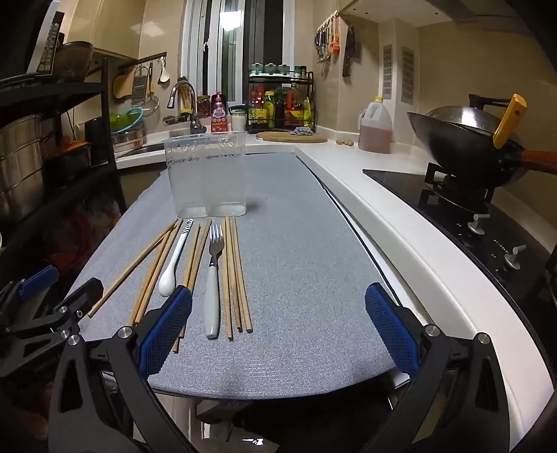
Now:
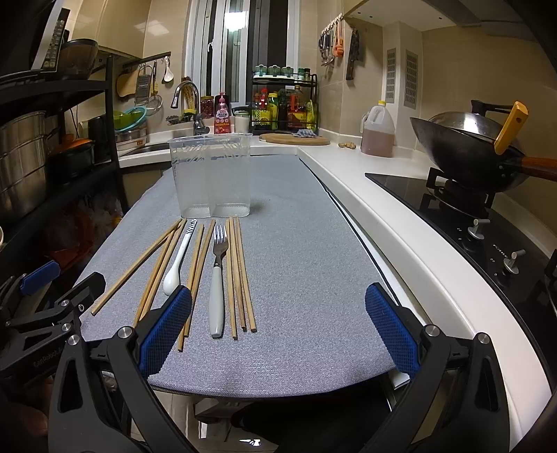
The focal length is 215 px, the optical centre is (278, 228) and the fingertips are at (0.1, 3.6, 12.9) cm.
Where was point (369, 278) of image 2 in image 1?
[369, 277]
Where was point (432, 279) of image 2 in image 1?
[432, 277]
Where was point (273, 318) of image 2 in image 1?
[269, 319]
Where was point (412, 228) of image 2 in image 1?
[411, 224]
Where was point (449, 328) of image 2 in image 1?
[449, 327]
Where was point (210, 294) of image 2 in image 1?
[205, 295]
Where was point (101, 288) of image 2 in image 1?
[99, 294]
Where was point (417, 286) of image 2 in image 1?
[417, 284]
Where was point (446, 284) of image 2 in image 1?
[446, 282]
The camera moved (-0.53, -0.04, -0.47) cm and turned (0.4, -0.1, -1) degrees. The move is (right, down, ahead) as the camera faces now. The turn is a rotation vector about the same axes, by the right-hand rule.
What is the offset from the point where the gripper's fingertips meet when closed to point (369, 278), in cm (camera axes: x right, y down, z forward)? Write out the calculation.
Same point in image 1: (369, 277)
Lens distortion: small
Corrected for the turn = (369, 277) rotated by (-0.4, 0.1, 1) degrees = (369, 280)
Disparity in y = 280 − 278 = 2 px, too small to triangulate
Estimated depth ≈ 26.6 cm
Right of the camera ≈ 12.4 cm
Down from the camera ≈ 6.8 cm
From the fingertips = (right, down, depth) − fingertips = (12.4, 6.8, 26.6) − (0.1, 3.6, 12.9) = (12.3, 3.2, 13.7) cm
Between the fingers? no
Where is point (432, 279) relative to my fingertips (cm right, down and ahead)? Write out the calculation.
Same point in image 1: (432, 277)
Lens distortion: too large to triangulate
Estimated depth ≈ 18.5 cm
Right of the camera ≈ 16.9 cm
Down from the camera ≈ 5.6 cm
From the fingertips = (right, down, depth) − fingertips = (16.9, 5.6, 18.5) − (0.1, 3.6, 12.9) = (16.8, 2.0, 5.6) cm
Between the fingers? no
